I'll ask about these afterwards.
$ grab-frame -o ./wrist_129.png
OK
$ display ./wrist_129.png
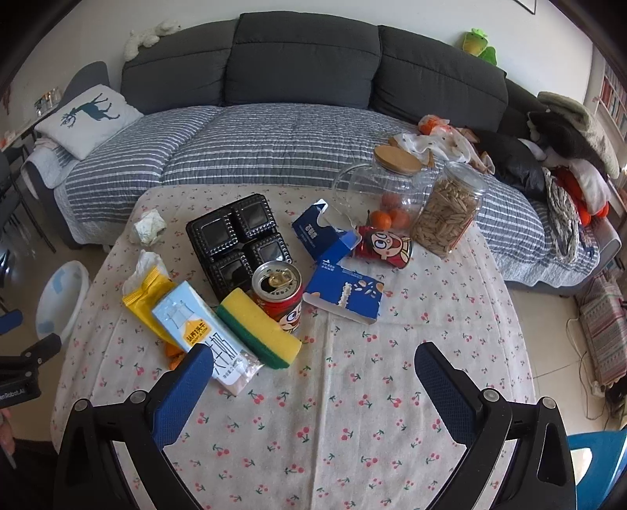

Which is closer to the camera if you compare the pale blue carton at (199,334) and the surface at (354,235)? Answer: the pale blue carton at (199,334)
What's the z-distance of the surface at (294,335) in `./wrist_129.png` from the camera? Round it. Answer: 29 cm
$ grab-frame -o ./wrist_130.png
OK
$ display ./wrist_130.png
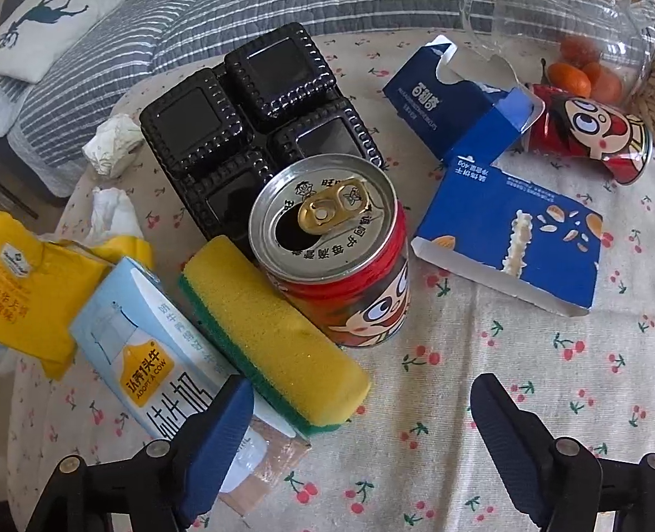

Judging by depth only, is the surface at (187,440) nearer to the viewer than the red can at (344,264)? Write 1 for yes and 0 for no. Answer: 1
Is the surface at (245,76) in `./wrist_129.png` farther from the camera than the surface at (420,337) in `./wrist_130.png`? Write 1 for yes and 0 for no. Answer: 1
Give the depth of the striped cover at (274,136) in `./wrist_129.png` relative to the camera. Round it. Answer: 50 cm
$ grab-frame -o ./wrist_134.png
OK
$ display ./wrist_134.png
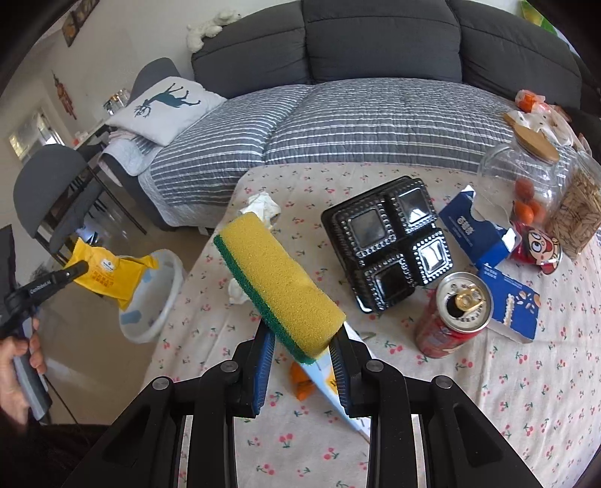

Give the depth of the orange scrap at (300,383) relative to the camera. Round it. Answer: 20 cm
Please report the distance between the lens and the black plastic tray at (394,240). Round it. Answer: 20 cm
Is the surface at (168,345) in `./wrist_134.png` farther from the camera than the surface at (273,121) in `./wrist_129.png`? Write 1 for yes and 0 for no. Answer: 0
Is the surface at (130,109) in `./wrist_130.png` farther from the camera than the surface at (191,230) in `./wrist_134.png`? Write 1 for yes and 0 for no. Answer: 0
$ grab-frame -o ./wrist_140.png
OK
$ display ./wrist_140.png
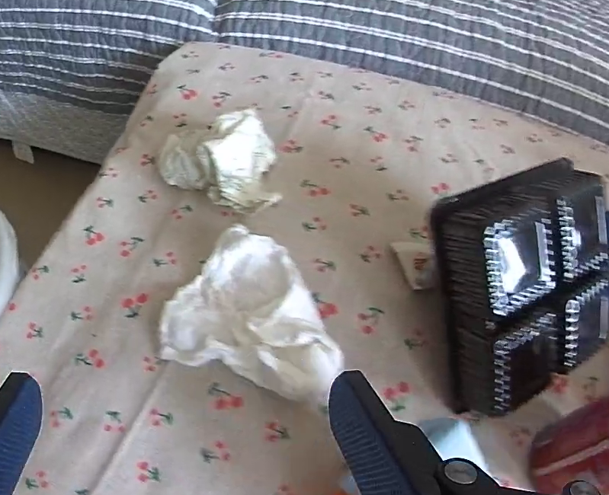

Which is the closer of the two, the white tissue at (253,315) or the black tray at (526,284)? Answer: the black tray
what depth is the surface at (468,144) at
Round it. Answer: 36 cm
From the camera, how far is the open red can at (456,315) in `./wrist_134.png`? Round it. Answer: 13 cm
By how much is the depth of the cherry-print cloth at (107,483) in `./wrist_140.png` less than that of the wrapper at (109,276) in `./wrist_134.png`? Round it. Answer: 4 cm
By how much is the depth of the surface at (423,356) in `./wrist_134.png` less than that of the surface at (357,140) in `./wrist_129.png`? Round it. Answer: 31 cm
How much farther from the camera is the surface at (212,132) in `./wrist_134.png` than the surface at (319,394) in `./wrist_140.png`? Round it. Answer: 30 cm
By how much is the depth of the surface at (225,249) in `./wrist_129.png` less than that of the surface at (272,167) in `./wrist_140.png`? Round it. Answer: 5 cm
